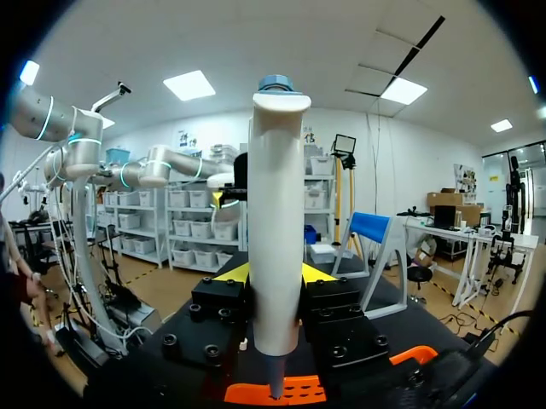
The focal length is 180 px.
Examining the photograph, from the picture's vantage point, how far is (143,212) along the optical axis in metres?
2.83

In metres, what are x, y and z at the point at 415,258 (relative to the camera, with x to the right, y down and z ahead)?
(1.793, 0.776, 1.726)

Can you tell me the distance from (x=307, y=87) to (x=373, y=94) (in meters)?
1.00

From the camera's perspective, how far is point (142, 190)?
2804 mm

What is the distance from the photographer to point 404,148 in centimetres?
263.1

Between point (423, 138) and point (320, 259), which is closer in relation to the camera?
point (320, 259)

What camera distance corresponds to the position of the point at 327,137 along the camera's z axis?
8.875ft

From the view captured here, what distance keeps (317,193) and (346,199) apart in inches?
29.63

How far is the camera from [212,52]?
1.37 meters

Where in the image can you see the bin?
(290, 391)

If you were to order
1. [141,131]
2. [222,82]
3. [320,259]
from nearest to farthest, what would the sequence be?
1. [320,259]
2. [222,82]
3. [141,131]

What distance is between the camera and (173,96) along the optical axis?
84.26 inches

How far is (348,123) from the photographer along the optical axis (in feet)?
8.82

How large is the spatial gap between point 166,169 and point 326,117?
271.2 cm

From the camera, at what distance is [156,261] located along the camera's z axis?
2.29 meters

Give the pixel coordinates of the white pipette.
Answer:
(275, 231)

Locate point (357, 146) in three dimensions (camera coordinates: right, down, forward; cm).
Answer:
(134.2, -87.0, 267.4)

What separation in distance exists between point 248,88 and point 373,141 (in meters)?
2.18

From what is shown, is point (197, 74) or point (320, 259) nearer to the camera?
point (320, 259)
